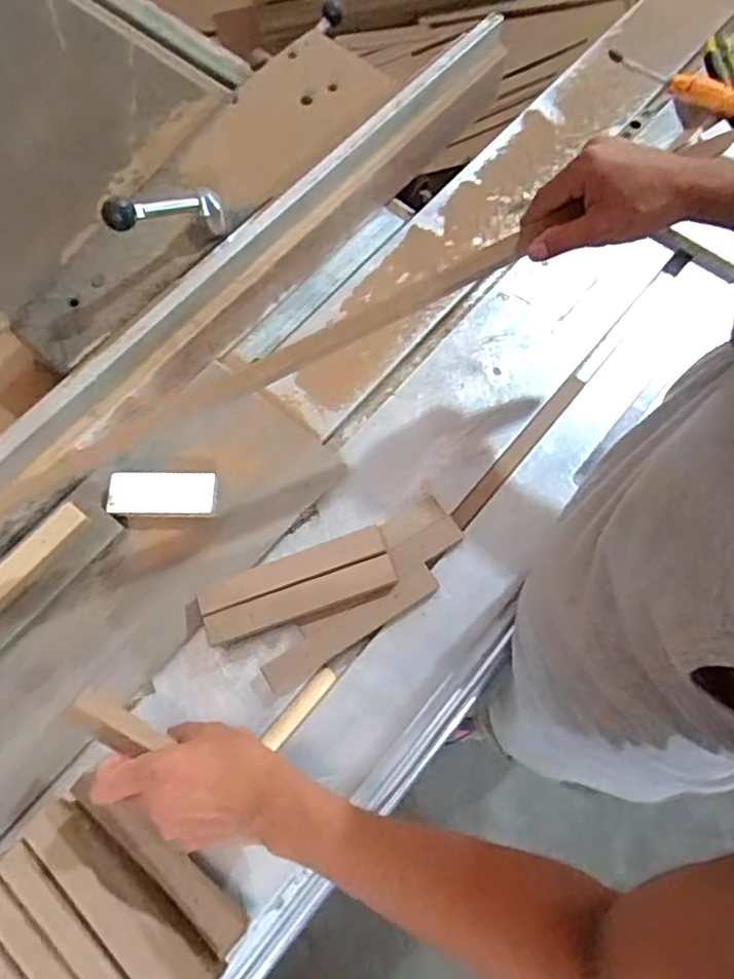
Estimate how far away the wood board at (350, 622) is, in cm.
56.9
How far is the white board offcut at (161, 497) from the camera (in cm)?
60.8
